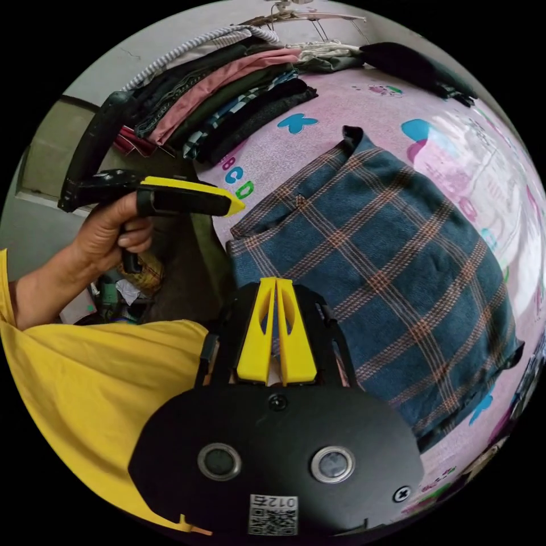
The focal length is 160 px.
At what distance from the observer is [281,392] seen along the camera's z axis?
46 mm

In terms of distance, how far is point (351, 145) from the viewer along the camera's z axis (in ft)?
0.64

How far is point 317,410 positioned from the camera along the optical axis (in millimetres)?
40

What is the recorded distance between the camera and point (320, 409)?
4.0 cm

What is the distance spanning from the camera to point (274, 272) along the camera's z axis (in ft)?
0.71

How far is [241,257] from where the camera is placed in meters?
0.23
